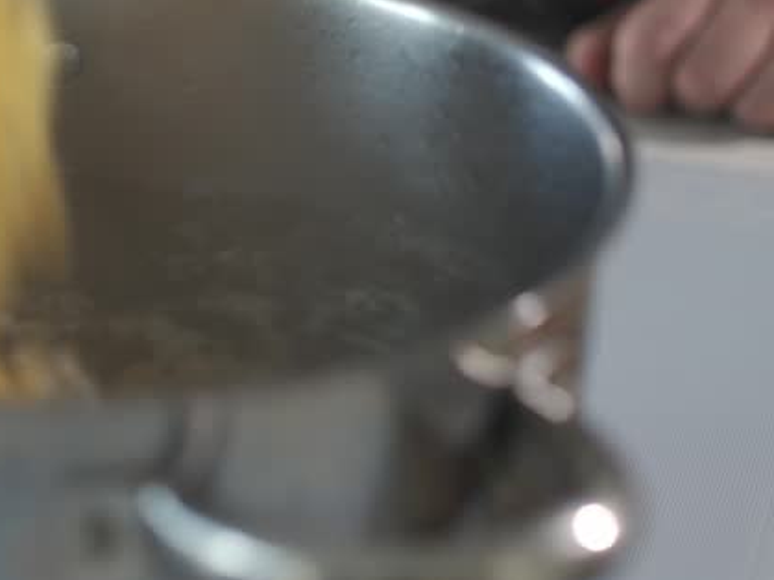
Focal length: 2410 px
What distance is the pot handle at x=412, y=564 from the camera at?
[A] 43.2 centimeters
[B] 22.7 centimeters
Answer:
A
